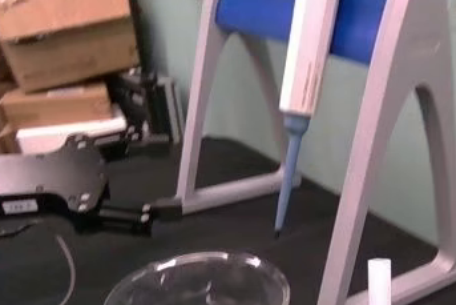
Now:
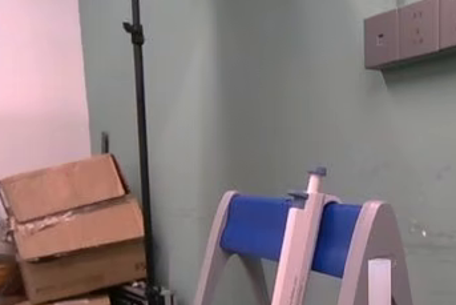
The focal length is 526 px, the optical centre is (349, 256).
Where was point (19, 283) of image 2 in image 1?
[5, 67]
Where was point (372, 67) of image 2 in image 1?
out of view
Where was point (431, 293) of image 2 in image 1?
out of view
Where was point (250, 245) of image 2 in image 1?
[252, 22]
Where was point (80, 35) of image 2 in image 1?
out of view
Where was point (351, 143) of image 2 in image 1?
out of view
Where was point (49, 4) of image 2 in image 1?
out of view
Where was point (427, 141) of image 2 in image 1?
out of view
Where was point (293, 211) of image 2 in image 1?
out of view
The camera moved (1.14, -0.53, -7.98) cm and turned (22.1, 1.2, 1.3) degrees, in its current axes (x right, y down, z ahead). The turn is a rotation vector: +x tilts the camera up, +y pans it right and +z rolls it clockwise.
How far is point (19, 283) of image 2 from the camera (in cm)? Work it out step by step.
Match in image 1: (5, 67)
Lens distortion: too large to triangulate
Estimated depth ≈ 201.5 cm
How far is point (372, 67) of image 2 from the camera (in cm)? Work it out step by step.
Match in image 1: out of view, so can't triangulate
Estimated depth ≈ 92.7 cm
